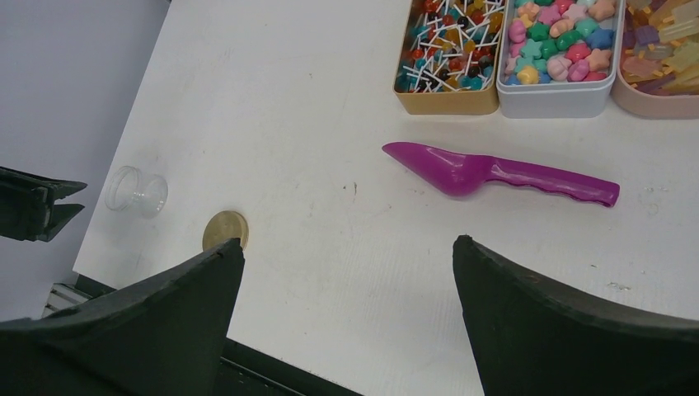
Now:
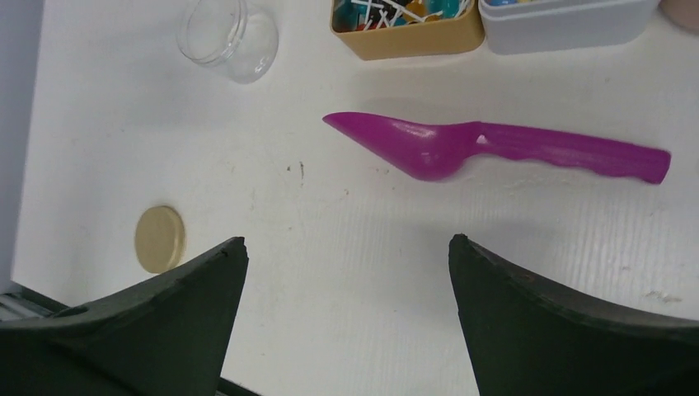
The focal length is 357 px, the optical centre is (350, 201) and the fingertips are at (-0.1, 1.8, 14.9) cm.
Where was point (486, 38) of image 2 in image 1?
[500, 106]
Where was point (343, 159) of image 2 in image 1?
[388, 182]
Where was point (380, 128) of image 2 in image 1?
[422, 153]
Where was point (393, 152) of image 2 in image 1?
[431, 173]
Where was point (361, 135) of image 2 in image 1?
[408, 159]
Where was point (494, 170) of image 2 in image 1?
[502, 194]
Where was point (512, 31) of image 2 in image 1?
[518, 103]
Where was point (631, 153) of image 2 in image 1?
[594, 184]
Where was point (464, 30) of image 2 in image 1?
[485, 99]
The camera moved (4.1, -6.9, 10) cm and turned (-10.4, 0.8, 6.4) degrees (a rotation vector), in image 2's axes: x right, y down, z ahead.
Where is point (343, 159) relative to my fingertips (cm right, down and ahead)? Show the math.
Same point in image 1: (388, 182)
Lens distortion: small
With the camera's turn undone = (388, 182) rotated by (10.4, -0.8, -6.4) degrees = (378, 112)
Parallax in y = 112 − 159 = -47 px
Pixels from centre = 112 − 201 = -89 px
Depth = (focal length × move down − pixels from centre × move ahead) ÷ parallax = (357 × (-6.9) − (-89) × 10) ÷ (-47) = (-2463.3 − (-890)) ÷ (-47) = -1573.3 ÷ (-47) = 33.5 cm
Right of the camera = (x − centre x) × depth ÷ focal length = (343 − 350) × 33.5 ÷ 357 = -0.7 cm
Down from the camera = (y − centre y) × depth ÷ focal length = (159 − 201) × 33.5 ÷ 357 = -3.9 cm
From the fingertips = (right, down, depth) − fingertips = (-0.7, -3.9, 33.5) − (-0.1, 1.8, 14.9) = (-0.6, -5.7, 18.6) cm
If I closed now, would that point be between the fingertips? no
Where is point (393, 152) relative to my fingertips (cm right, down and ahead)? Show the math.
Same point in image 1: (431, 173)
Lens distortion: small
With the camera's turn undone = (431, 173) rotated by (10.4, -0.8, -6.4) degrees = (421, 97)
Parallax in y = 97 − 152 = -55 px
Pixels from centre = 97 − 201 = -104 px
Depth = (focal length × move down − pixels from centre × move ahead) ÷ parallax = (357 × (-6.9) − (-104) × 10) ÷ (-55) = (-2463.3 − (-1040)) ÷ (-55) = -1423.3 ÷ (-55) = 25.9 cm
Right of the camera = (x − centre x) × depth ÷ focal length = (393 − 350) × 25.9 ÷ 357 = 3.1 cm
Down from the camera = (y − centre y) × depth ÷ focal length = (152 − 201) × 25.9 ÷ 357 = -3.6 cm
From the fingertips = (right, down, depth) − fingertips = (3.1, -3.6, 25.9) − (-0.1, 1.8, 14.9) = (3.2, -5.4, 11.0) cm
If I closed now, would that point be between the fingertips? no
